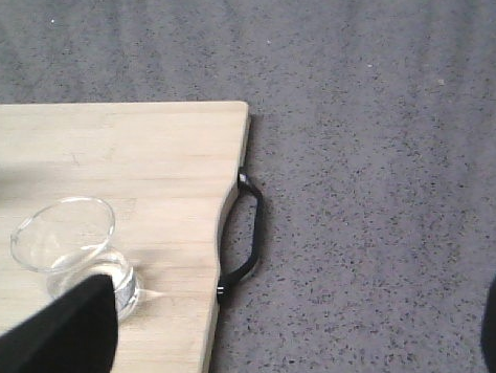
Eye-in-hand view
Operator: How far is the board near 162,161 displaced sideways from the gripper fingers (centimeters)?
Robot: Left 10.8 cm
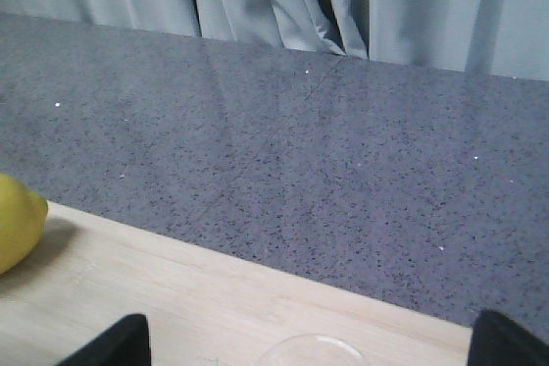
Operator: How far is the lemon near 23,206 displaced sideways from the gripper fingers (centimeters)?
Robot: Left 17.8 cm
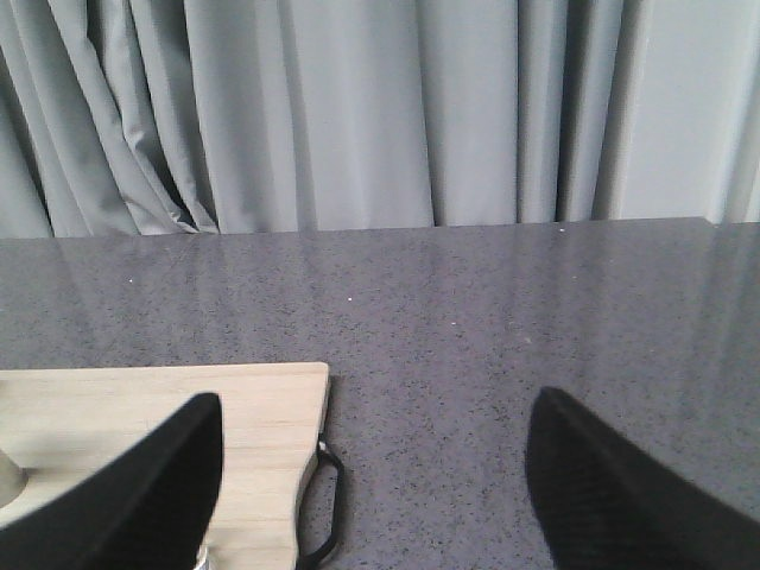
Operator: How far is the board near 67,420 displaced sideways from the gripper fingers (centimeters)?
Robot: Left 23.5 cm
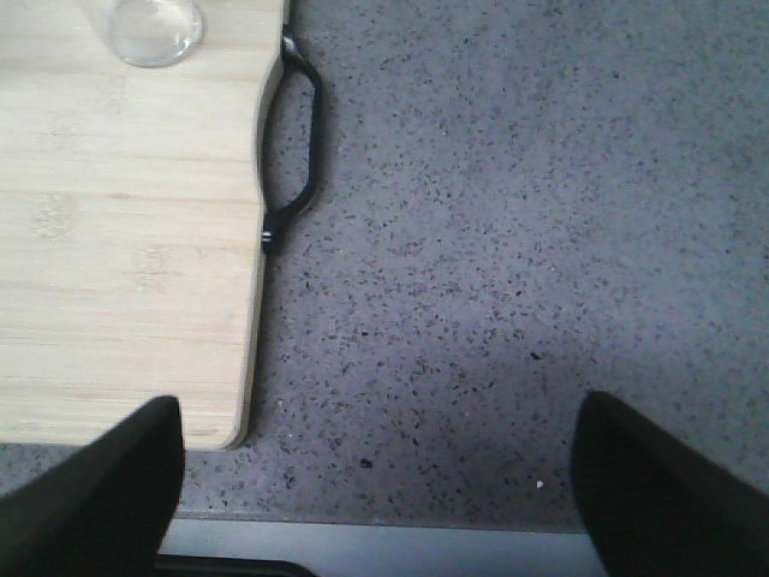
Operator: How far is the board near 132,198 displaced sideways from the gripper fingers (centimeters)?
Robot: Left 10.6 cm
